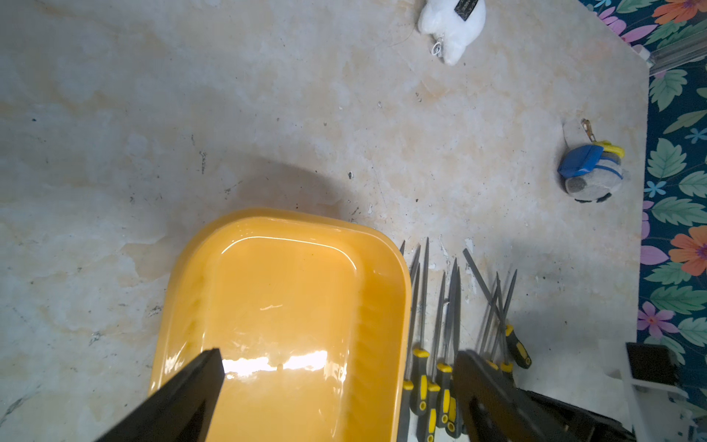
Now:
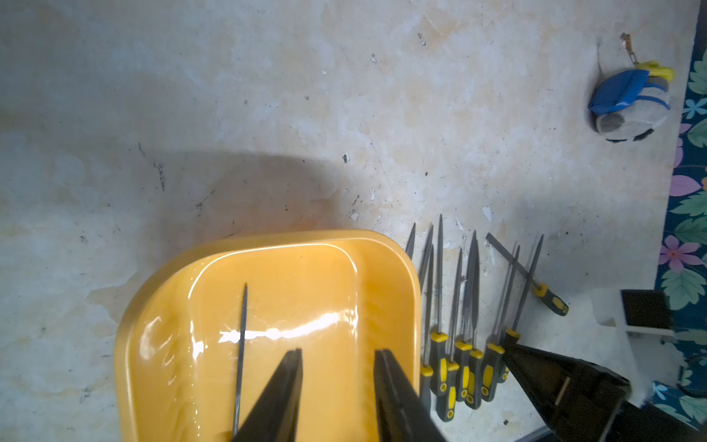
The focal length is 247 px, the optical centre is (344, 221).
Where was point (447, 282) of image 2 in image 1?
[431, 302]
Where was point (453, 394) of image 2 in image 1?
[434, 417]
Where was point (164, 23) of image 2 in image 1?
[230, 57]
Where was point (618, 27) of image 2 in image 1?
[579, 114]
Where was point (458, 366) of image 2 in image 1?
[439, 388]
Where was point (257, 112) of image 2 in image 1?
[285, 128]
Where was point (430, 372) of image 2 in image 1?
[410, 387]
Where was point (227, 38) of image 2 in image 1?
[273, 73]
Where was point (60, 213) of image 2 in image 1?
[120, 176]
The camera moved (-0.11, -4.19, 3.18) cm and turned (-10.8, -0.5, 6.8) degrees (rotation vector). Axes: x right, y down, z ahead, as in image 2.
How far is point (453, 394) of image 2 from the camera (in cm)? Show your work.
In image 1: (434, 417)
Lens distortion: small, but non-square pixels can throw off triangulation
Estimated depth ≈ 26.3 cm
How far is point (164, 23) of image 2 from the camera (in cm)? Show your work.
In image 1: (230, 57)
Lens distortion: small, but non-square pixels can throw off triangulation
Estimated depth ≈ 15.8 cm
